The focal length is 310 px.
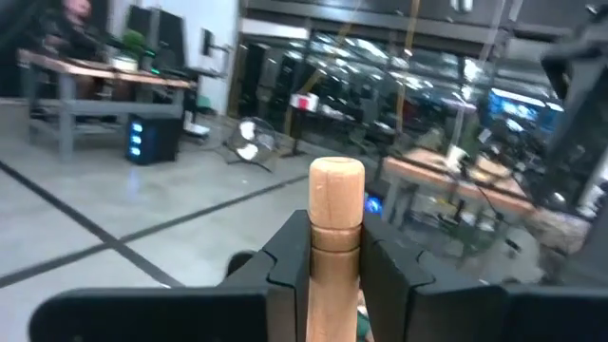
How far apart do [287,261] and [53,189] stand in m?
2.993

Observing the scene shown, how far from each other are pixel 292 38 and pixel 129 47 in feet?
6.954

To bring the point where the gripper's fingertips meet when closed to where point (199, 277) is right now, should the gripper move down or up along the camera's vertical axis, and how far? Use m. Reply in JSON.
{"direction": "down", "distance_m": 0.571}

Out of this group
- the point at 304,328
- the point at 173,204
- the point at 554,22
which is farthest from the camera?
the point at 554,22

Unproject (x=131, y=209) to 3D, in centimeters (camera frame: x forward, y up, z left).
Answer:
(232.3, -27.1, 132.4)

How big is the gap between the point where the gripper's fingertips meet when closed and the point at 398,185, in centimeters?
180.5

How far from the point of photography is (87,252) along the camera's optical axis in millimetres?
1770

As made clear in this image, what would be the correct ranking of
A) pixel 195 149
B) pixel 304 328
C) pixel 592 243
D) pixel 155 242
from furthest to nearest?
pixel 195 149
pixel 155 242
pixel 592 243
pixel 304 328

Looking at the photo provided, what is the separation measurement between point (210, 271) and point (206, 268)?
0.037 meters

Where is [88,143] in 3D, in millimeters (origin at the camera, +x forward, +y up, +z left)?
(3499, 343, 2492)

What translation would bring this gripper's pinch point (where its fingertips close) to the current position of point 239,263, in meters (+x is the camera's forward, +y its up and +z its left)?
(0.369, -0.121, 0.113)

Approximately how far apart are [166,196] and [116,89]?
5.234 ft

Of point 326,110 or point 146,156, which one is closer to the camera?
point 146,156

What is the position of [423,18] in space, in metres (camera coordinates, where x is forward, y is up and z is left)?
(3.611, 1.838, -1.389)

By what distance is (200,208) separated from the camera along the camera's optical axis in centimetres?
256.1

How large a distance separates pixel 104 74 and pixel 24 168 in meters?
1.106

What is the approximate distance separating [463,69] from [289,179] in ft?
8.014

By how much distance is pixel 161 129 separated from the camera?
335.7cm

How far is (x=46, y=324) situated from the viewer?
35mm

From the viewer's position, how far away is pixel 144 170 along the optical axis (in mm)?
3086

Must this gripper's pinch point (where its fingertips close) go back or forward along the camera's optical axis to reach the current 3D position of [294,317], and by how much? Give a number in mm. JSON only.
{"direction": "back", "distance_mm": 54}

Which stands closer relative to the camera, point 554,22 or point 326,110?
point 554,22

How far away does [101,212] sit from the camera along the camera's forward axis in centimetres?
218.8

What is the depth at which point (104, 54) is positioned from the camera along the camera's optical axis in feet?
10.731

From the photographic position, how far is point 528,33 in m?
3.198

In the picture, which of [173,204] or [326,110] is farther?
[326,110]

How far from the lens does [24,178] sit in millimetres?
2435
